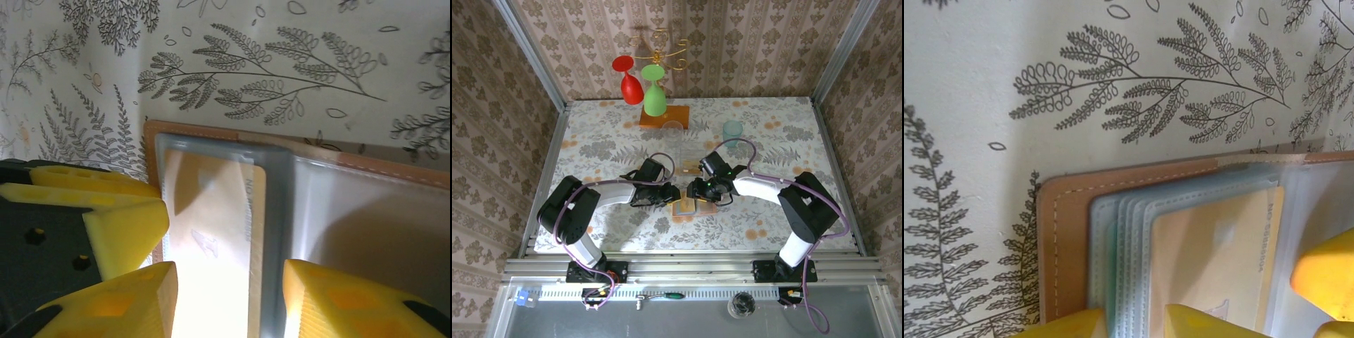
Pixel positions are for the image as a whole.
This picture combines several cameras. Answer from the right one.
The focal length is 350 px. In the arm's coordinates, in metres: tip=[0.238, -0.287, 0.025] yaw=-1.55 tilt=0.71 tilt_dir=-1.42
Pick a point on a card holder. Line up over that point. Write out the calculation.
Card holder: at (1067, 250)
Going straight down, the gripper lands at: (1133, 322)
Offset right in the picture ≈ -0.013 m
Offset up in the picture ≈ 0.024 m
Picture right, in the arm's axes = (cos(yaw), sin(yaw)) = (cos(-1.55), sin(-1.55)) = (0.021, -1.000)
Picture up, in the arm's axes = (-sin(yaw), cos(yaw)) = (1.000, 0.021)
Move = offset right × picture right + offset up × picture up = -0.013 × (0.021, -1.000) + 0.024 × (1.000, 0.021) = (0.024, 0.014) m
New position = tip + move = (0.238, -0.287) + (0.024, 0.014) = (0.262, -0.273) m
Length of the move = √(0.024² + 0.014²) = 0.028 m
Already lined up (within 0.02 m)? 0.028 ≥ 0.02, so no
